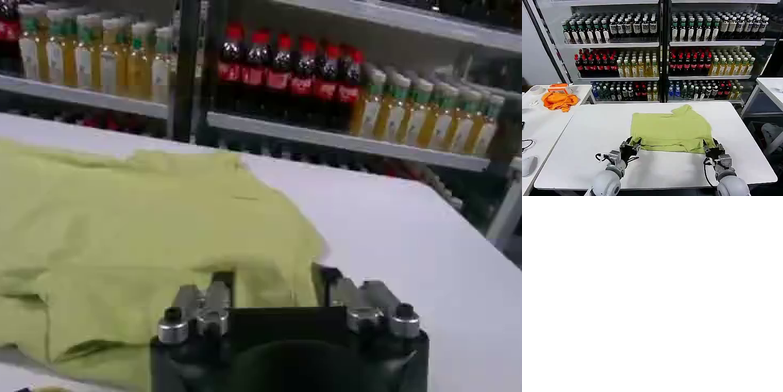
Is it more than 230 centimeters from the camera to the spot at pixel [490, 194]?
no

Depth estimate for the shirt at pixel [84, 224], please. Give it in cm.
32.8

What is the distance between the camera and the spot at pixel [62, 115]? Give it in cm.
123.8

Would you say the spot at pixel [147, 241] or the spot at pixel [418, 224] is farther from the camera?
spot at pixel [418, 224]

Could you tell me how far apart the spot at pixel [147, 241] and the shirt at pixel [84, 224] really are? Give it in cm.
6.2

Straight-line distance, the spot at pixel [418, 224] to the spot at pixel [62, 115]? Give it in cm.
123.3

